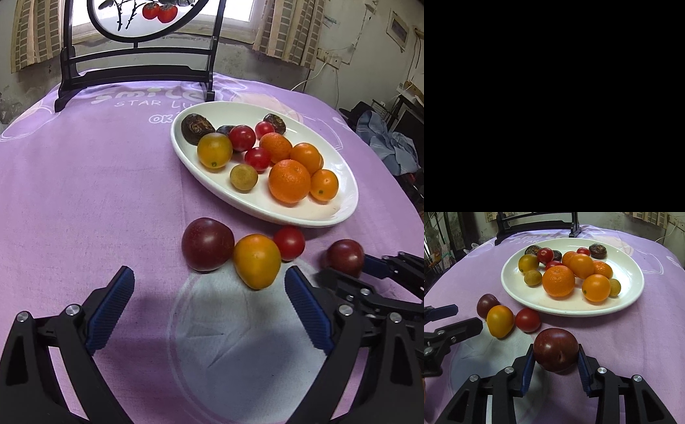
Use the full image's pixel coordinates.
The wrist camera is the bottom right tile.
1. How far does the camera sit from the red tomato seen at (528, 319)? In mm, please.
139 mm
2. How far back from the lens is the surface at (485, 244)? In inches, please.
17.4 in
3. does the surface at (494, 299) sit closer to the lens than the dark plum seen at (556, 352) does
Nope
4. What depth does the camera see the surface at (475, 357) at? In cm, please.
13.7 cm
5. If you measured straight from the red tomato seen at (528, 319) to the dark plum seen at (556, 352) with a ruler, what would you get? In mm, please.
59 mm
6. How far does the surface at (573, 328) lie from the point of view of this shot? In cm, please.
15.1 cm
